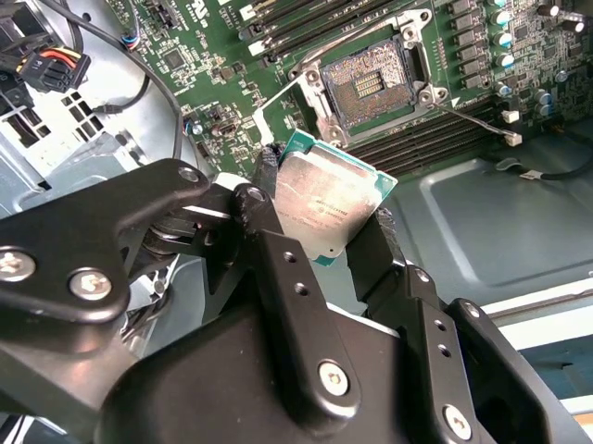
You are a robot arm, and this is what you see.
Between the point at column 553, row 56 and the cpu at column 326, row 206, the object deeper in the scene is the point at column 553, row 56.
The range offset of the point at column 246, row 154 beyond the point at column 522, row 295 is 4.2 inches.
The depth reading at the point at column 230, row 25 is 9.7 inches.
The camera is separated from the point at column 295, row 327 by 2.8 inches.
